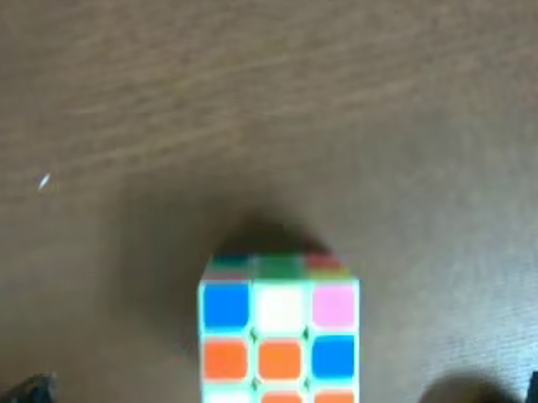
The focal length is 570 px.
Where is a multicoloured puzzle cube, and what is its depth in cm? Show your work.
Location: (276, 299)
Edges: (200, 346), (358, 346)
Apparent size = 358 − 200 = 158 px
True size ≈ 5.6 cm
Depth = focal length × true size / apparent size = 570 × 5.6 / 158 = 20.2 cm
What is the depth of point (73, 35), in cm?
24.1
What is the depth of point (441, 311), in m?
0.258
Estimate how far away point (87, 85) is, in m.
0.243
